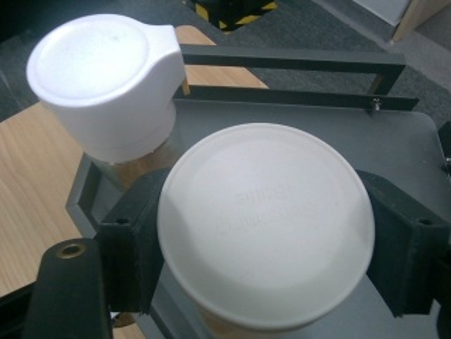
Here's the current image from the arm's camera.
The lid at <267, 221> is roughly 0.059 metres across.
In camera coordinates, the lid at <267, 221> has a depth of 0.085 metres.
